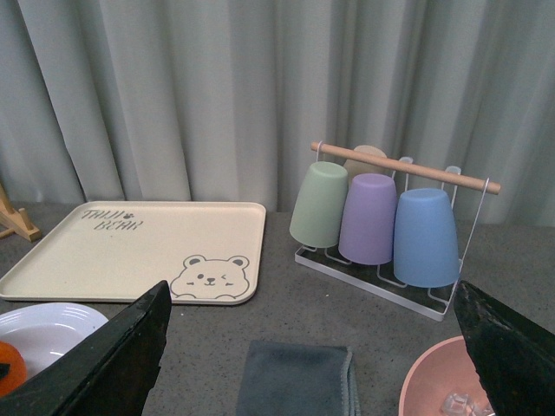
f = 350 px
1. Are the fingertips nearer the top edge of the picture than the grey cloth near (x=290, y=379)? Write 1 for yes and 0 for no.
1
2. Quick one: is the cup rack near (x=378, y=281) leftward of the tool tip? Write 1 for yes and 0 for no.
0
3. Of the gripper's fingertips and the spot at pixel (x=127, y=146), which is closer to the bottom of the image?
the gripper's fingertips
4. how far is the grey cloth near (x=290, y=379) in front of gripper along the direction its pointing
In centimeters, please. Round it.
15 cm
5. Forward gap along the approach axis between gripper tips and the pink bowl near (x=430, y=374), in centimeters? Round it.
11 cm
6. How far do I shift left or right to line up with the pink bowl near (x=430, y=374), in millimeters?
123 mm to the right
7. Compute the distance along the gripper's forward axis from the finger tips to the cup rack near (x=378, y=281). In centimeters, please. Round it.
30 cm
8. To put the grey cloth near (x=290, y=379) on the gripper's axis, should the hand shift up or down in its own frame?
down
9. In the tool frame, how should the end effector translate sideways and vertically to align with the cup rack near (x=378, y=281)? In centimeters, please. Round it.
13 cm to the right / 26 cm down
